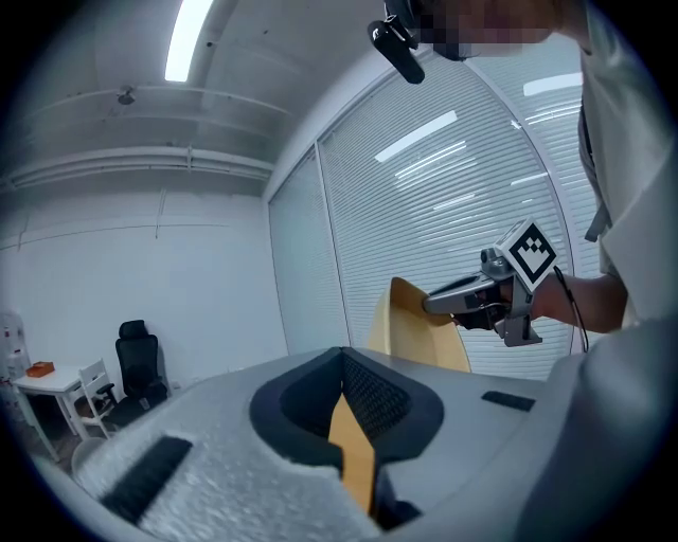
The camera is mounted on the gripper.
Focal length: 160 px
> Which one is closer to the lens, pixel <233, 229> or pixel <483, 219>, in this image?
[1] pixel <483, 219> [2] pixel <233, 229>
[1] pixel <483, 219>
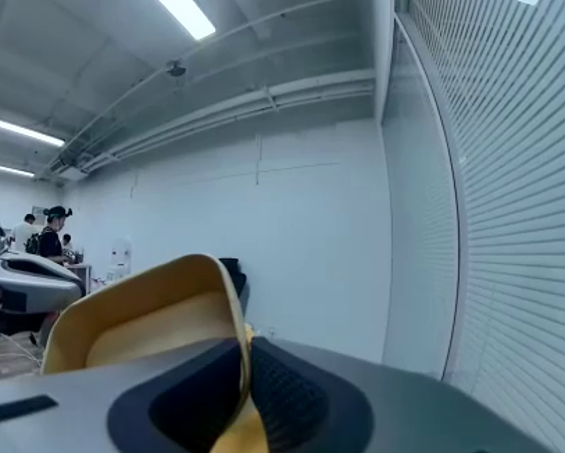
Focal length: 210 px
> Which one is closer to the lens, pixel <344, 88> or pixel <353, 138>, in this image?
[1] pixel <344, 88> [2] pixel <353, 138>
[1] pixel <344, 88>
